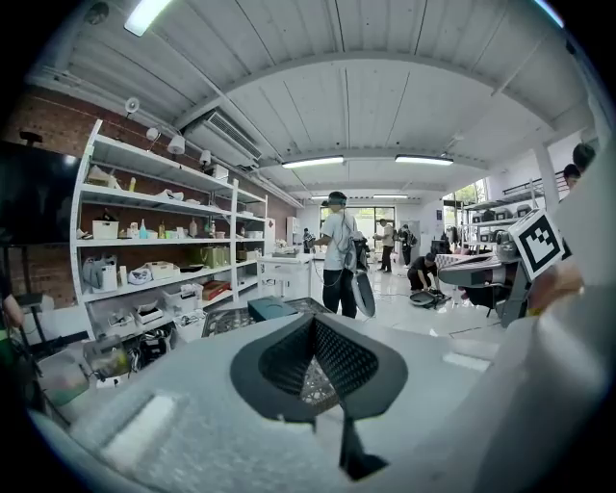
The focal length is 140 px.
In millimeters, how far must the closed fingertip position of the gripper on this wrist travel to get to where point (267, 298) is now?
722

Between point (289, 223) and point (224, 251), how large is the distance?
12.198 feet

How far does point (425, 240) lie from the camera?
5.141 m

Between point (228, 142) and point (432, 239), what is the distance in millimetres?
7514

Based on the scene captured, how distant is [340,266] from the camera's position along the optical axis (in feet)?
4.931

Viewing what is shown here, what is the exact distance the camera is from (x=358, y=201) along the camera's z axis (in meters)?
5.621

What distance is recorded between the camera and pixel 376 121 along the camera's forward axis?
1745mm

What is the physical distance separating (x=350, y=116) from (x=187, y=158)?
2610 millimetres

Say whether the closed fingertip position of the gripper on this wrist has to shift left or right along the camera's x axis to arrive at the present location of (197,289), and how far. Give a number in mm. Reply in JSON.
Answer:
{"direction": "left", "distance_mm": 1279}

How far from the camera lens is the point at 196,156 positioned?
1.873 metres

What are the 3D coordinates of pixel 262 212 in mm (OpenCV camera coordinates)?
(-1233, -828, 3664)

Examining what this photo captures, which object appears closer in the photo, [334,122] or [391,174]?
[334,122]

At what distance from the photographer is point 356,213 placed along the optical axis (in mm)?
5707

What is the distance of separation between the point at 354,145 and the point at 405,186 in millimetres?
2563

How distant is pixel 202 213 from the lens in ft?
6.259

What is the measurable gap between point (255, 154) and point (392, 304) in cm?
352.9

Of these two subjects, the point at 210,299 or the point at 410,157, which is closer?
the point at 210,299

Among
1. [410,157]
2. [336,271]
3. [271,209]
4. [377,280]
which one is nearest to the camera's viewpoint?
[336,271]

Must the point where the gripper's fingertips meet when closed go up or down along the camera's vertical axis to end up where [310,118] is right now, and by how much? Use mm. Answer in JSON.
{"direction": "up", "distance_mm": 1964}

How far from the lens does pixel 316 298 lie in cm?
244.5

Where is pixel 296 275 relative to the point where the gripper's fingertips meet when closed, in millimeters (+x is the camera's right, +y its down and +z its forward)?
(-158, 329, 1602)

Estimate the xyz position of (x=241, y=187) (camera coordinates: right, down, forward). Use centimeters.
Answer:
(-158.8, -131.8, 308.6)

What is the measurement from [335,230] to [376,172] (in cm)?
311.6

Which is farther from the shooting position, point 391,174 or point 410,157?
point 391,174

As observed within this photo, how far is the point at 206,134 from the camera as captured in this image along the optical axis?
155.8 cm

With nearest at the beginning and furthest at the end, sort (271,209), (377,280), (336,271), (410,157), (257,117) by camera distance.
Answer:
(336,271) < (257,117) < (410,157) < (377,280) < (271,209)

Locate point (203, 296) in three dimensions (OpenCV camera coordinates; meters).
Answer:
(-1.448, 0.715, 1.677)
